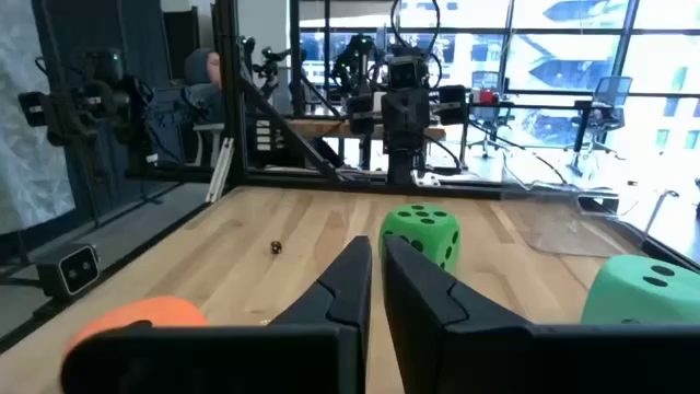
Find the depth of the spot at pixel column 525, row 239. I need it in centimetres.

Close to 56.5 centimetres.

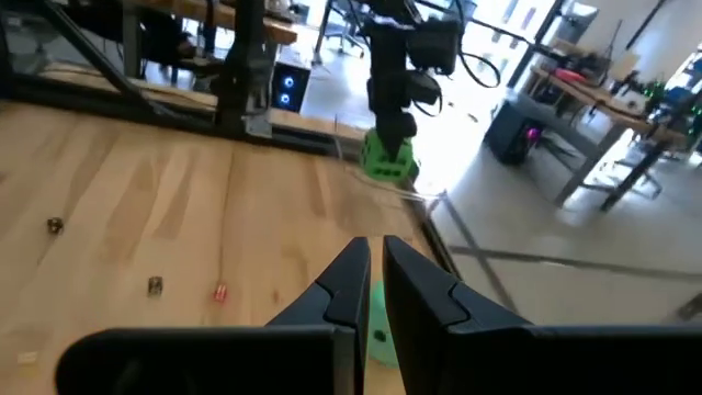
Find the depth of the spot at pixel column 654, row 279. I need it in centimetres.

Close to 258.2 centimetres.

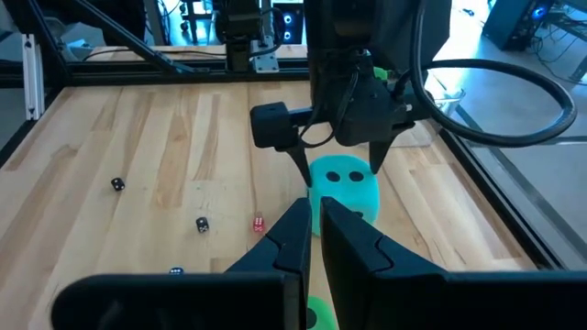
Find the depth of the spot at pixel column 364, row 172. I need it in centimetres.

Close to 36.7 centimetres.

